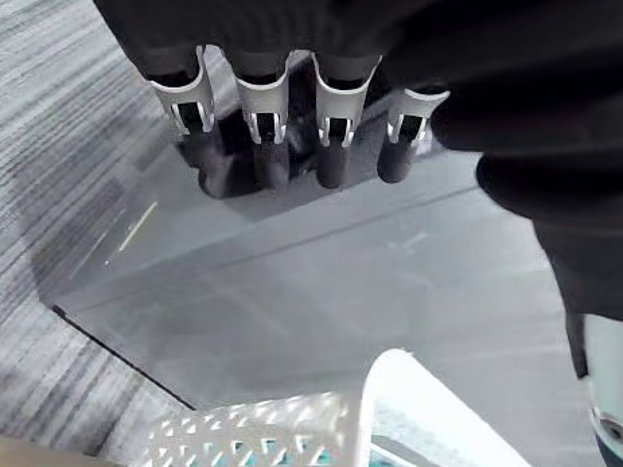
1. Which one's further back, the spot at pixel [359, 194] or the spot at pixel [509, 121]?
the spot at pixel [359, 194]
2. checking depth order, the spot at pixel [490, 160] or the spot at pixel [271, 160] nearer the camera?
the spot at pixel [490, 160]
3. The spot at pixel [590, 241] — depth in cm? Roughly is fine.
about 6 cm
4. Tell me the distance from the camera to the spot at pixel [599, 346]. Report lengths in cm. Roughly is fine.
about 8 cm
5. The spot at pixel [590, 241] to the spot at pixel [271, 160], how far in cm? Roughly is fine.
about 13 cm
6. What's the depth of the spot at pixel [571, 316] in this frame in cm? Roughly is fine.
about 8 cm
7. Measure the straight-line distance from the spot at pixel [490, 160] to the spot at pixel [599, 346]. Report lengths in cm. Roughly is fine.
about 5 cm
